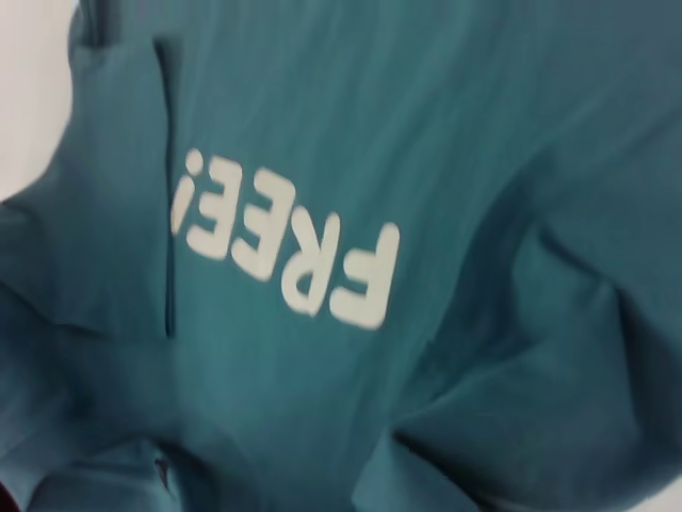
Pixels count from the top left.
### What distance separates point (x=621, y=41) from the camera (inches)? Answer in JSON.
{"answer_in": 9.5}

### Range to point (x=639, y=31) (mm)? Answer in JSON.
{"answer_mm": 238}

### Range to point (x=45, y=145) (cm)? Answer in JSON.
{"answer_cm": 52.1}

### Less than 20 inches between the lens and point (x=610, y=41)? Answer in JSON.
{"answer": true}

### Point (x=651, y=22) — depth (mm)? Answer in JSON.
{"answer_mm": 235}

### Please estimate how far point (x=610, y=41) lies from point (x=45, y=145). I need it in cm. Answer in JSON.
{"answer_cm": 43.8}

